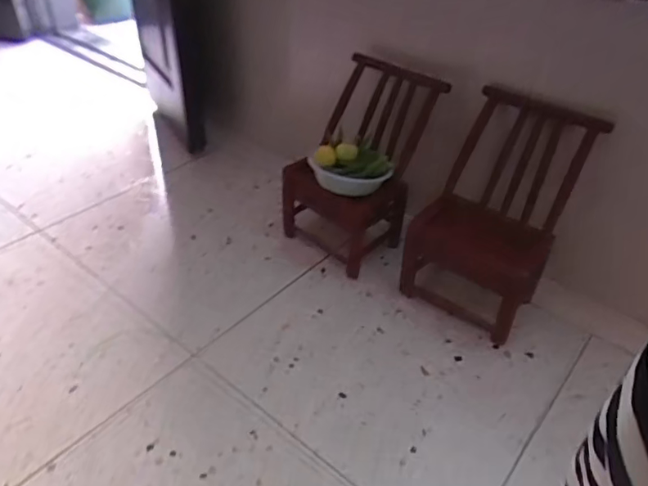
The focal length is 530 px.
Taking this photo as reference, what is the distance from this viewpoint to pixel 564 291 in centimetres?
179.4

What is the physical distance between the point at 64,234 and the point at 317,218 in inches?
39.03

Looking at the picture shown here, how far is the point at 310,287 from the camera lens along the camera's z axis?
1813 mm

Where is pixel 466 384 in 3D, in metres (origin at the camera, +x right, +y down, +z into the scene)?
(0.417, 0.412, 1.536)

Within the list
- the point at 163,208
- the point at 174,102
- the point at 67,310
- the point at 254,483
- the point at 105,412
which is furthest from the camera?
the point at 174,102

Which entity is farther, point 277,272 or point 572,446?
point 277,272

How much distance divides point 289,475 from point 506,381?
691mm

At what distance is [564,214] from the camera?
64.55 inches

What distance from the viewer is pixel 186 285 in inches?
73.15

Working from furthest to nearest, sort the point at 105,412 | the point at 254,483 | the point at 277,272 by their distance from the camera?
the point at 277,272 → the point at 105,412 → the point at 254,483

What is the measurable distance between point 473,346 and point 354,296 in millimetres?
414

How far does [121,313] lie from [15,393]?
364mm

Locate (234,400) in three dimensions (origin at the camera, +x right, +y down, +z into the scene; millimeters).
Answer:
(-246, 433, 1445)

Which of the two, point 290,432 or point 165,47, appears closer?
point 290,432

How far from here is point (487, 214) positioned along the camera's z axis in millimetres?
1693

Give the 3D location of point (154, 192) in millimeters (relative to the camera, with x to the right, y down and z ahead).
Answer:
(-745, -221, 2308)

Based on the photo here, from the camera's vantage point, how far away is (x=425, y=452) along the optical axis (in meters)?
1.39

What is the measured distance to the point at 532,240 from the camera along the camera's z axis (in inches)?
65.55

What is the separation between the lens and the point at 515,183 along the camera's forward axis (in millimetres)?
1672

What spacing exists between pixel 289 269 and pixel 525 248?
82.1 centimetres

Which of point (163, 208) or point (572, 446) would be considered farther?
point (163, 208)

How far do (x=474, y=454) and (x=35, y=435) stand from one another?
114.9 centimetres

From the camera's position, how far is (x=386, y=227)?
1.94 meters
